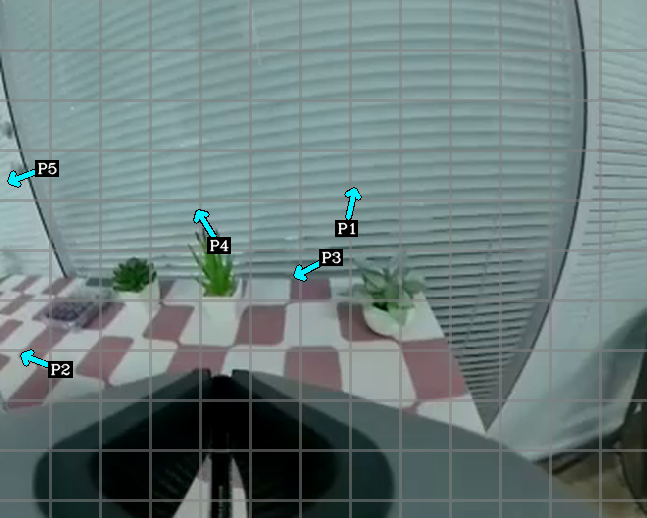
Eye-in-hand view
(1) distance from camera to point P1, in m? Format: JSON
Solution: {"result_m": 0.449}
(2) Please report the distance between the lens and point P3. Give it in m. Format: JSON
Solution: {"result_m": 0.515}
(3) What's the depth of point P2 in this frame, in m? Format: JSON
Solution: {"result_m": 0.260}
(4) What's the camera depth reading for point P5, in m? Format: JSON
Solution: {"result_m": 0.376}
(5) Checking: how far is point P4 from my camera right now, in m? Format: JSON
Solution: {"result_m": 0.453}
